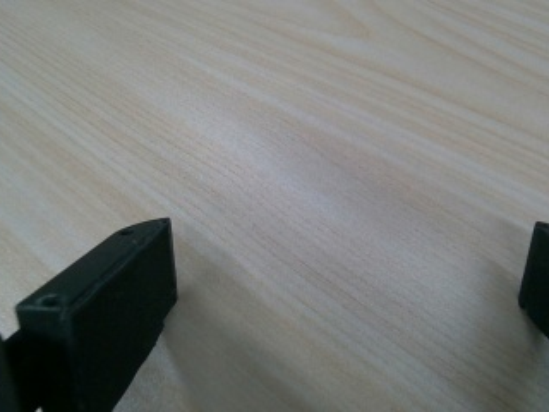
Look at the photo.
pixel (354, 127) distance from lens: 125 millimeters.
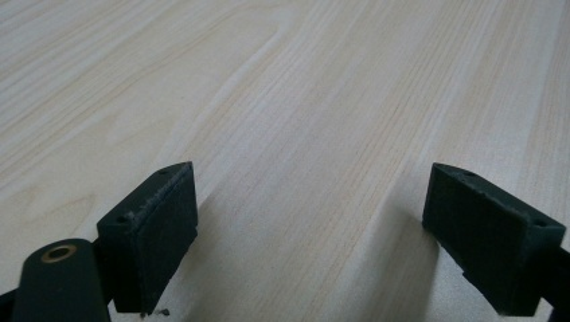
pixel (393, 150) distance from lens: 117 millimeters.
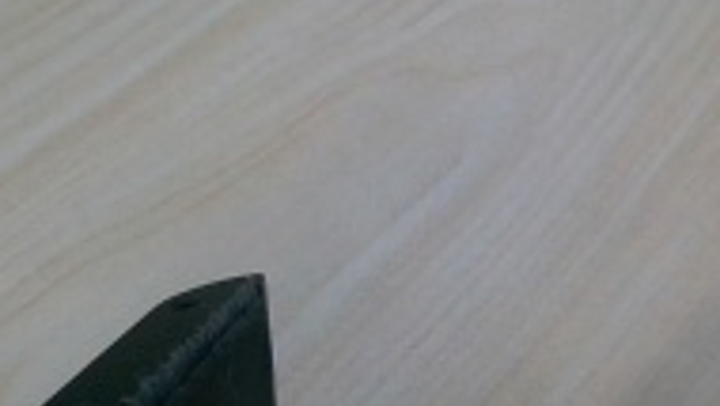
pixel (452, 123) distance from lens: 168 millimeters.
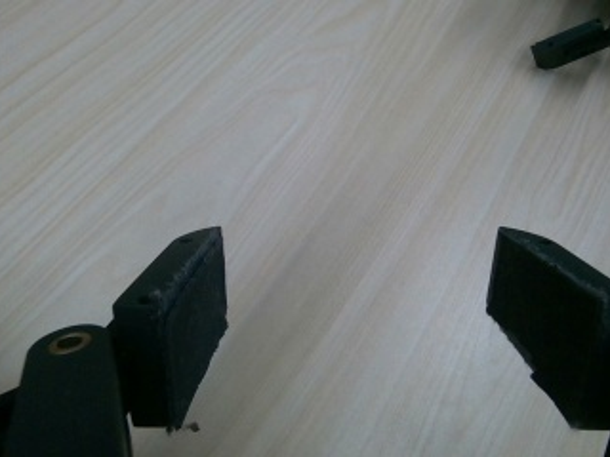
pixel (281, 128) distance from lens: 244 millimeters.
